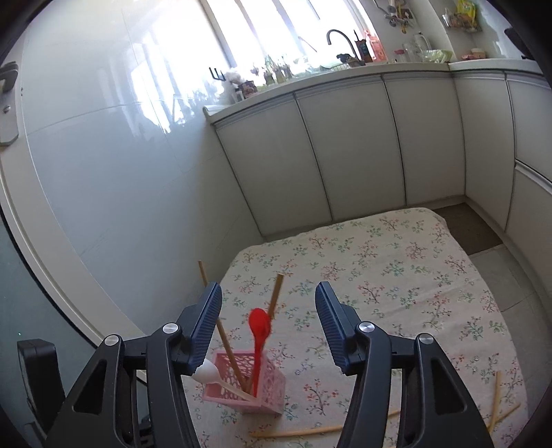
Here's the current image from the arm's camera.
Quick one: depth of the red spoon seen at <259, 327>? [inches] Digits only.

8.3

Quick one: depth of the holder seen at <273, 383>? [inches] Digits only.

9.1

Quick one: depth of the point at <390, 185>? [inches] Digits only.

34.7

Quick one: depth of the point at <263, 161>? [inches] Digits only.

37.7

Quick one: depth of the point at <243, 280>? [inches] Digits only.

21.1

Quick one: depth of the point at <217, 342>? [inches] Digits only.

15.1

